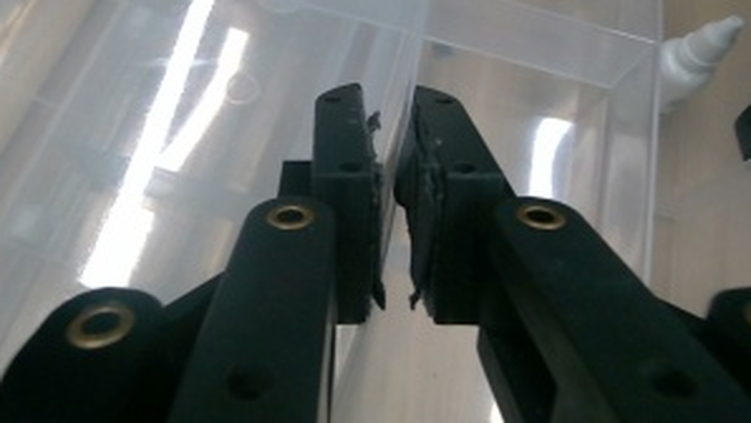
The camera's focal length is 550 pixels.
Quick check: width of the small white moulded peg? -> 24 millimetres
The small white moulded peg — depth? -> 262 millimetres
